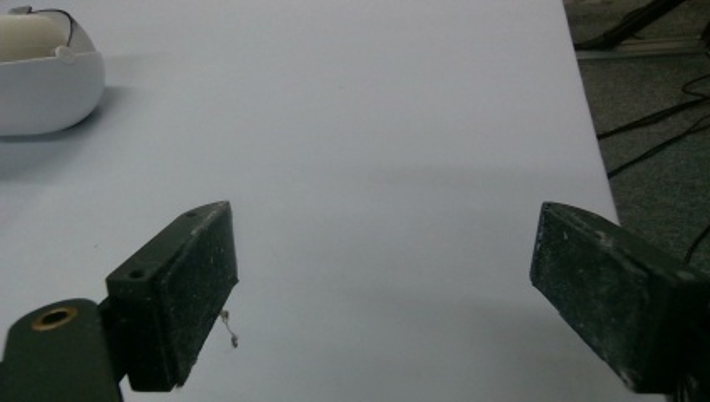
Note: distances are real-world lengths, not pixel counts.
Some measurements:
> Tell me the distance between point 414,295 and point 154,282.
0.091 m.
> distance point 82,290 and point 568,103
0.239 m.
> Camera distance of point 414,295?
0.131 m.
> Find the depth of point 694,19.
1.174 m.
> Tell me how far into the scene point 568,103 sits, measured from the camera.
0.169 m.
> Now find how far point 615,288 is from point 694,19.
1.639 m.
> Give me the depth of point 615,288.
0.068 m.
> Estimate the distance between the camera and point 82,290.
0.163 m.
